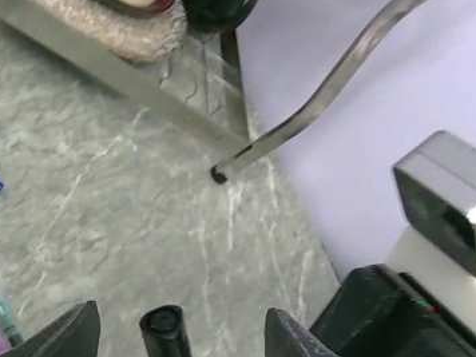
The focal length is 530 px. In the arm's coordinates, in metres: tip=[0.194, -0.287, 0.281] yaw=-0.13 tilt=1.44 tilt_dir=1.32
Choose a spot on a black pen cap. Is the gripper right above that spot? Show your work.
Black pen cap: pixel (165, 332)
Spot straight below the gripper: (182, 318)
Error right in the picture ≈ -0.008 m
Error up in the picture ≈ -0.007 m
Picture right, in the arm's axes = (cos(yaw), sin(yaw)) = (cos(-0.13), sin(-0.13)) = (0.992, -0.130)
Picture up, in the arm's axes = (-sin(yaw), cos(yaw)) = (0.130, 0.992)
Move = error right × picture right + error up × picture up = -0.008 × (0.992, -0.130) + (-0.007) × (0.130, 0.992) = (-0.009, -0.006) m
Goal = tip + move = (0.194, -0.287) + (-0.009, -0.006) = (0.185, -0.293) m
Length of the move = √((-0.009)² + (-0.006)²) = 0.011 m
Lined up (within 0.02 m)? 0.011 < 0.02, so yes
